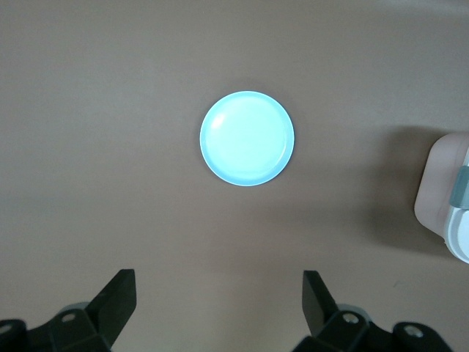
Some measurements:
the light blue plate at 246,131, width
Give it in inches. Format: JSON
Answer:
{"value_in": 7.3}
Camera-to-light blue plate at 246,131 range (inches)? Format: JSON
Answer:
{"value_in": 22.6}
